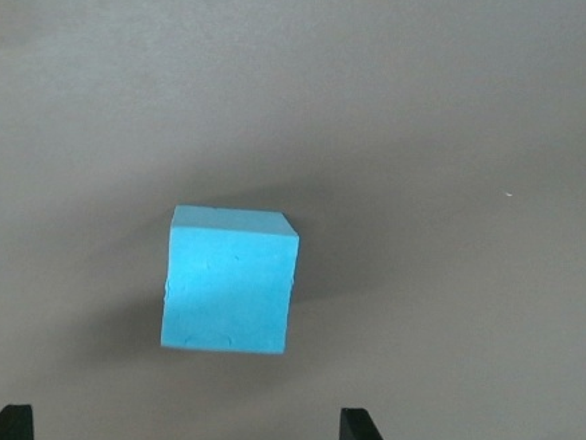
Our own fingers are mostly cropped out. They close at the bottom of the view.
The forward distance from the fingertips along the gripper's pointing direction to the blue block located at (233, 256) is 8.3 centimetres.
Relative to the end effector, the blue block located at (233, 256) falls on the right.
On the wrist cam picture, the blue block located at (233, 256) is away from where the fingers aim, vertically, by 3.9 centimetres up.
